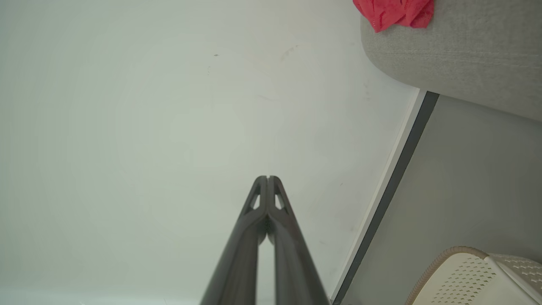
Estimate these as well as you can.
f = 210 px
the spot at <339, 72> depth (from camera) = 19.9 inches
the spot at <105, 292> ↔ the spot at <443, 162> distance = 54.6 inches
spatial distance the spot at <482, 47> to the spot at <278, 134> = 17.7 inches
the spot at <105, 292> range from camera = 35.0 inches
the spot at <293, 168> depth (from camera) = 24.7 inches
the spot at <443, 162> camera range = 21.0 inches
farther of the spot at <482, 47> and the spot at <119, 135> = the spot at <119, 135>
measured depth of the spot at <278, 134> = 22.7 inches
